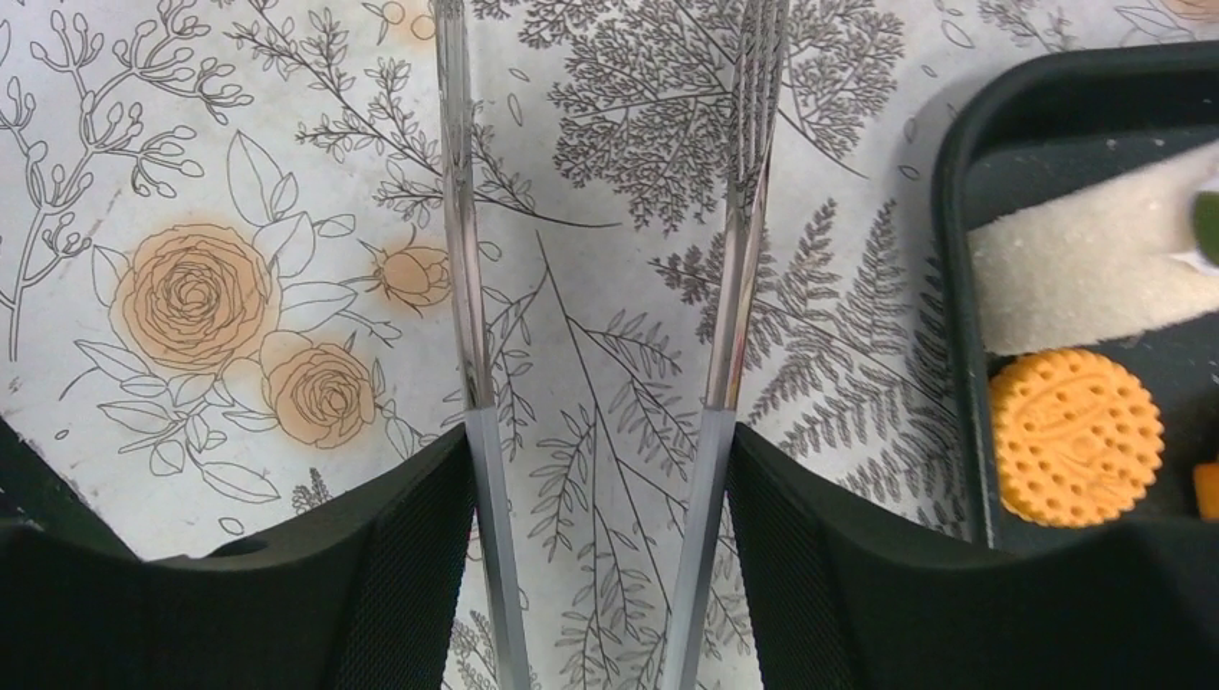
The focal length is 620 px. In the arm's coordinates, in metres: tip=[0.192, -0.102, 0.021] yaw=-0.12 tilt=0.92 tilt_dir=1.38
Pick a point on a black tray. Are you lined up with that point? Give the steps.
Black tray: pixel (1090, 114)
Going straight down, the gripper lands at: (598, 424)
Error right in the image ≈ 0.136 m
Error up in the image ≈ 0.086 m
Image right, in the arm's axes = (cos(yaw), sin(yaw)) = (cos(-0.12), sin(-0.12)) = (0.993, -0.120)
Image up, in the arm's axes = (-sin(yaw), cos(yaw)) = (0.120, 0.993)
Move = error right × image right + error up × image up = 0.136 × (0.993, -0.120) + 0.086 × (0.120, 0.993) = (0.145, 0.069) m
Goal = tip + move = (0.192, -0.102) + (0.145, 0.069) = (0.337, -0.033) m
Distance to move = √(0.145² + 0.069²) = 0.161 m
Lined up (within 0.02 m)? 0.161 ≥ 0.02, so no
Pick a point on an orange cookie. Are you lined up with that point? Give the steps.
Orange cookie: pixel (1073, 408)
Going straight down, the gripper lands at: (598, 424)
Error right in the image ≈ 0.125 m
Error up in the image ≈ 0.004 m
Image right, in the arm's axes = (cos(yaw), sin(yaw)) = (cos(-0.12), sin(-0.12)) = (0.993, -0.120)
Image up, in the arm's axes = (-sin(yaw), cos(yaw)) = (0.120, 0.993)
Move = error right × image right + error up × image up = 0.125 × (0.993, -0.120) + 0.004 × (0.120, 0.993) = (0.125, -0.011) m
Goal = tip + move = (0.192, -0.102) + (0.125, -0.011) = (0.317, -0.113) m
Distance to move = √(0.125² + (-0.011)²) = 0.125 m
Lined up (within 0.02 m)? 0.125 ≥ 0.02, so no
